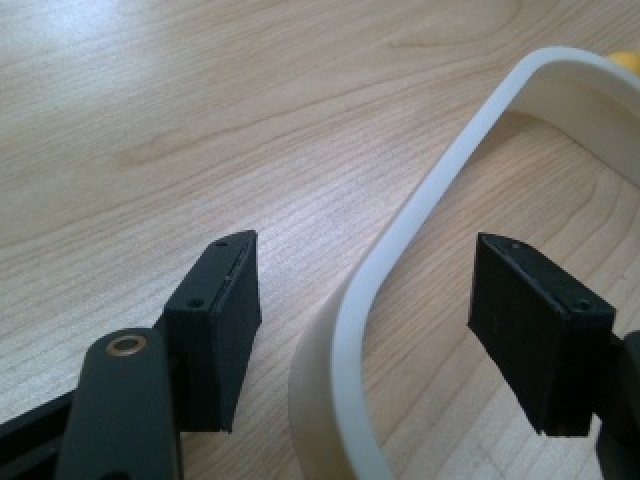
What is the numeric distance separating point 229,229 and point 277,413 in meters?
0.051

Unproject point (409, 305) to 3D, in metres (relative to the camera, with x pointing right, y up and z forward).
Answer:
(0.026, -0.019, 0.128)

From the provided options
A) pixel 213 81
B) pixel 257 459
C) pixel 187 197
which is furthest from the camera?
pixel 213 81

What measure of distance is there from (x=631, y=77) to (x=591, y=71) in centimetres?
1.4

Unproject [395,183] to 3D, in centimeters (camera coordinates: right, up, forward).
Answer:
(2.6, 1.9, 14.7)

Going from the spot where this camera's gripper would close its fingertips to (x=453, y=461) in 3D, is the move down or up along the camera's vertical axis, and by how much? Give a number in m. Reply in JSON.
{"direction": "down", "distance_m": 0.050}

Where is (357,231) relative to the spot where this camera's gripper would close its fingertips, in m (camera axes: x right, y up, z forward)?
(0.000, 0.010, 0.022)

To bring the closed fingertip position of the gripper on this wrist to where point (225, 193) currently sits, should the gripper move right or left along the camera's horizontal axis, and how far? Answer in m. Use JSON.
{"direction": "left", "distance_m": 0.040}

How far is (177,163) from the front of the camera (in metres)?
0.129

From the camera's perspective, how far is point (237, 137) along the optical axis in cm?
13.9

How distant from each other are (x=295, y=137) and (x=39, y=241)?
0.261ft

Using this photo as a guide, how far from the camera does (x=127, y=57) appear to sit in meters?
0.142

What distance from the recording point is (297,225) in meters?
0.131

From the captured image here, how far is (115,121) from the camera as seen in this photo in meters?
0.130

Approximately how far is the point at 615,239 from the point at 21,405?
19.3 centimetres

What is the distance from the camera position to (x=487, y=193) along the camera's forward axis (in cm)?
15.6

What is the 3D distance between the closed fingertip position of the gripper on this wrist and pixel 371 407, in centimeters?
3.6

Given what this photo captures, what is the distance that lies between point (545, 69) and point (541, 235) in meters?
0.058

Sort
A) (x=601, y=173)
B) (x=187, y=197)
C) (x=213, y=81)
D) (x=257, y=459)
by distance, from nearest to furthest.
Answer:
(x=257, y=459) < (x=187, y=197) < (x=213, y=81) < (x=601, y=173)

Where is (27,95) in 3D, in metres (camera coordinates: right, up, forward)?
(-0.085, 0.042, 0.127)

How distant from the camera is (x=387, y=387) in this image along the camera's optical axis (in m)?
0.116

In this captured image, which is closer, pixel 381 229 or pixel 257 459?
pixel 257 459

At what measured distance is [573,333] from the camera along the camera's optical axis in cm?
6.8

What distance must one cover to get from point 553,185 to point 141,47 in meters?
0.158

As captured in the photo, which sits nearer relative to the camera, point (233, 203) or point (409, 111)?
point (233, 203)

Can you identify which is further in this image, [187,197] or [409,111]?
[409,111]

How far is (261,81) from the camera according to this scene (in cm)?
15.2
